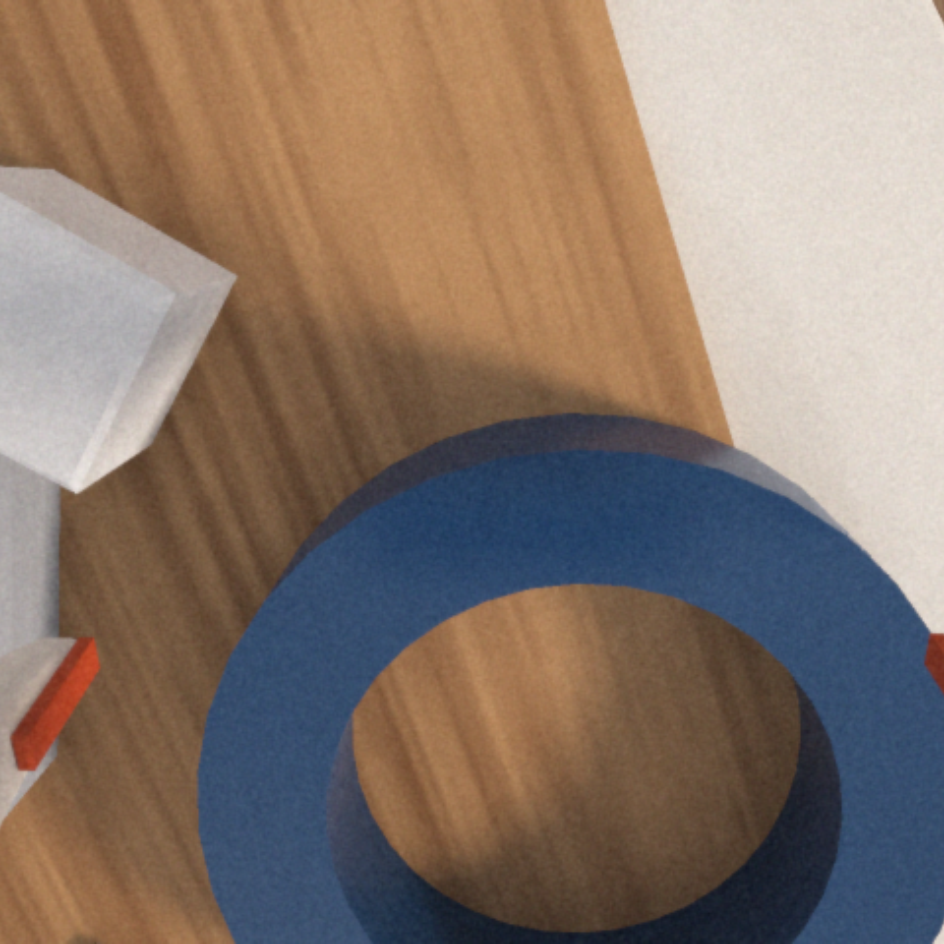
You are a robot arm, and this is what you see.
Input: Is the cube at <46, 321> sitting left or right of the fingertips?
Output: Left
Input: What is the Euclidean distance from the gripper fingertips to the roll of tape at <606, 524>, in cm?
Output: ~3.0 centimetres
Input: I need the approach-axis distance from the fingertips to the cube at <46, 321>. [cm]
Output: ~2.6 centimetres
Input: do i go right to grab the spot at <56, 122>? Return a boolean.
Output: False
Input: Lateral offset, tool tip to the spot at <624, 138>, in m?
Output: 0.016 metres right
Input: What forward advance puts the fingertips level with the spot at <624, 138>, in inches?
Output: ~2.3 inches
